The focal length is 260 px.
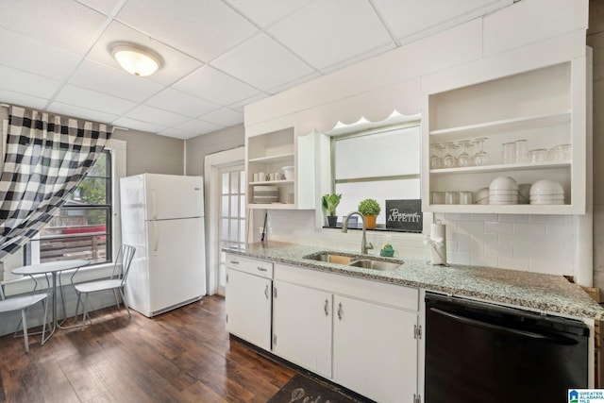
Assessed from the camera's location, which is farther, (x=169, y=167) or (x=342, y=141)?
(x=169, y=167)

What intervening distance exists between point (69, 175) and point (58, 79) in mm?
1283

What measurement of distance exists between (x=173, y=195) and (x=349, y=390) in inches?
119

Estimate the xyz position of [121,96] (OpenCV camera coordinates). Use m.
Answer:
(-1.91, -1.11, 2.76)

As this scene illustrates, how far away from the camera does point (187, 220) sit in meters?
3.70

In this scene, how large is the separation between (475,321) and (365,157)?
1.70 meters

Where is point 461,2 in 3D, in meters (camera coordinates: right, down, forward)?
(0.96, -1.20, 1.56)

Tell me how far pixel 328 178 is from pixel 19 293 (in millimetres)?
3753

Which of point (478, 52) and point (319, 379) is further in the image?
point (319, 379)

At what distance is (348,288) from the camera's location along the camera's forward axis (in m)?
1.86

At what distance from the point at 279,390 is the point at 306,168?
1.92m

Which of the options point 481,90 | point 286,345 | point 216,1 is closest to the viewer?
point 216,1

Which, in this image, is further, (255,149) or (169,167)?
(169,167)

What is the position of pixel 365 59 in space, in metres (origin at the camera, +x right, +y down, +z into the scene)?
(0.53, -1.18, 2.18)

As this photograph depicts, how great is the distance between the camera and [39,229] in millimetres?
3008

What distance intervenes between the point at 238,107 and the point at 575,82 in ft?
9.36

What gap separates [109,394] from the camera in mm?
1970

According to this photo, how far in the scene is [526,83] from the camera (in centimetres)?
170

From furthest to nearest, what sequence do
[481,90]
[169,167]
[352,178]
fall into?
[169,167] → [352,178] → [481,90]

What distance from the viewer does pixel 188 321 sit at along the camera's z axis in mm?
3195

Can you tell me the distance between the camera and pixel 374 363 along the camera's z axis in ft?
5.76

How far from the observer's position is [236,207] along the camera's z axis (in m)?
3.92

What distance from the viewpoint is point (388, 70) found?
6.85ft
